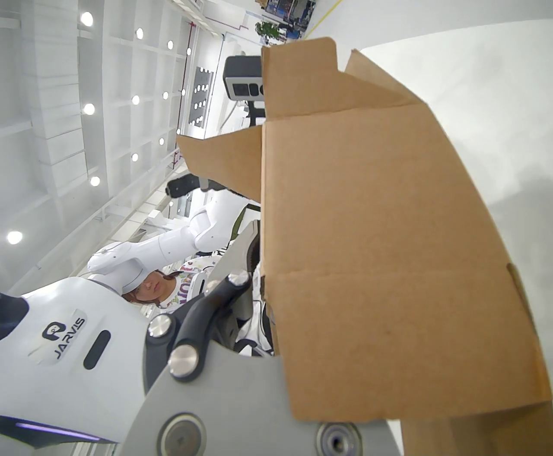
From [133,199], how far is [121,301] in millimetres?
6295

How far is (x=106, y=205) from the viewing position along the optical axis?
476.7 cm

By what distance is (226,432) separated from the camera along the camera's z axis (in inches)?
1.70

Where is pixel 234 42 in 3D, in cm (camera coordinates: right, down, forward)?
(-100.9, -454.4, 528.0)

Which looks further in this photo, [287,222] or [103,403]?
[103,403]

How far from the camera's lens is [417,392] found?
0.047 m

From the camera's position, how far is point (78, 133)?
12.462 feet

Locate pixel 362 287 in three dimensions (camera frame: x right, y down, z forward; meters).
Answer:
(0.028, 0.023, 0.063)

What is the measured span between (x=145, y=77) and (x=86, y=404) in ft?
20.380

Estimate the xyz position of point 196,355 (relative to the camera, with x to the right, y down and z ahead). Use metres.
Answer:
(-0.022, 0.040, 0.056)

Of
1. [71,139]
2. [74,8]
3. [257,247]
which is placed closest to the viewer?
[257,247]

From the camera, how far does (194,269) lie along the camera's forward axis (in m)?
1.031

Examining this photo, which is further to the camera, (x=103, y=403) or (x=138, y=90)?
(x=138, y=90)

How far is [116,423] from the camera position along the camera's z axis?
0.315 m

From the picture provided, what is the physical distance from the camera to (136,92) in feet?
15.085

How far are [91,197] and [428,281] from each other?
5998mm

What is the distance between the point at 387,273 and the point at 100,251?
689 millimetres

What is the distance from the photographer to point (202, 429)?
0.144ft

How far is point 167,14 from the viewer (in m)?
4.288

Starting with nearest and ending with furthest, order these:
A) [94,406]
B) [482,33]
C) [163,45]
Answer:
[482,33], [94,406], [163,45]

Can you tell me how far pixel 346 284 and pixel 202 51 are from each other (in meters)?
7.432

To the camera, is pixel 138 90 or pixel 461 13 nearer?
pixel 461 13
